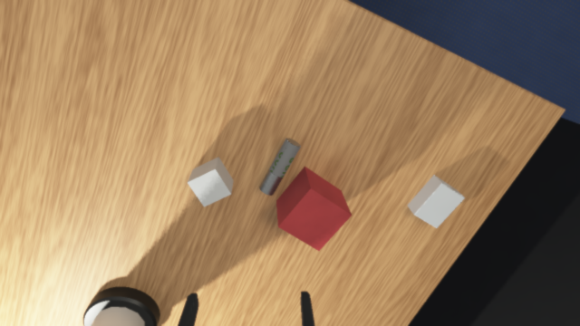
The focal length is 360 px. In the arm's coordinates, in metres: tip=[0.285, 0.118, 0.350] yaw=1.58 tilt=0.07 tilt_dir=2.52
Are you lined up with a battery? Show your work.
Battery: at (279, 167)
Going straight down, the gripper lands at: (257, 101)
Error right in the picture ≈ 0.021 m
Error up in the picture ≈ -0.067 m
Picture right, in the arm's axes = (cos(yaw), sin(yaw)) = (cos(1.58), sin(1.58)) = (-0.009, 1.000)
Picture up, in the arm's axes = (-sin(yaw), cos(yaw)) = (-1.000, -0.009)
Move = error right × picture right + error up × picture up = 0.021 × (-0.009, 1.000) + (-0.067) × (-1.000, -0.009) = (0.067, 0.022) m
New position = tip + move = (0.285, 0.118) + (0.067, 0.022) = (0.352, 0.140) m
Distance to move = √(0.067² + 0.022²) = 0.071 m
Lined up (within 0.02 m)? 0.071 ≥ 0.02, so no
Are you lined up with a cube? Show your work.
Cube: at (312, 209)
Going straight down, the gripper lands at: (257, 101)
Error right in the picture ≈ 0.053 m
Error up in the picture ≈ -0.098 m
Picture right, in the arm's axes = (cos(yaw), sin(yaw)) = (cos(1.58), sin(1.58)) = (-0.009, 1.000)
Picture up, in the arm's axes = (-sin(yaw), cos(yaw)) = (-1.000, -0.009)
Move = error right × picture right + error up × picture up = 0.053 × (-0.009, 1.000) + (-0.098) × (-1.000, -0.009) = (0.098, 0.054) m
New position = tip + move = (0.285, 0.118) + (0.098, 0.054) = (0.383, 0.172) m
Distance to move = √(0.098² + 0.054²) = 0.112 m
Lined up (within 0.02 m)? 0.112 ≥ 0.02, so no
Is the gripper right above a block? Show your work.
Block: at (210, 182)
Going straight down, the gripper lands at: (257, 101)
Error right in the picture ≈ -0.050 m
Error up in the picture ≈ -0.076 m
Picture right, in the arm's axes = (cos(yaw), sin(yaw)) = (cos(1.58), sin(1.58)) = (-0.009, 1.000)
Picture up, in the arm's axes = (-sin(yaw), cos(yaw)) = (-1.000, -0.009)
Move = error right × picture right + error up × picture up = -0.050 × (-0.009, 1.000) + (-0.076) × (-1.000, -0.009) = (0.076, -0.049) m
New position = tip + move = (0.285, 0.118) + (0.076, -0.049) = (0.361, 0.069) m
Distance to move = √(0.076² + (-0.049)²) = 0.090 m
Lined up (within 0.02 m)? 0.090 ≥ 0.02, so no
